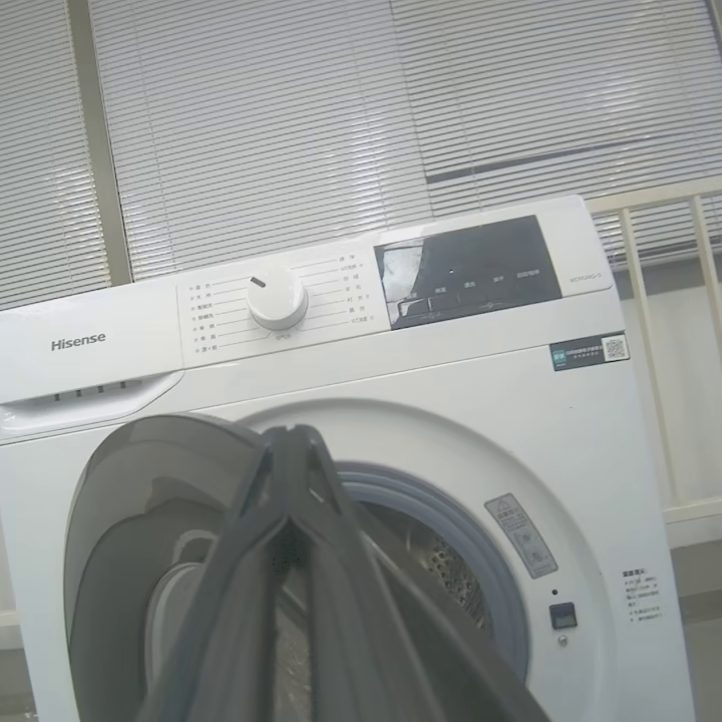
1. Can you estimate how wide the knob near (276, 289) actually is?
The knob near (276, 289): about 51 millimeters.
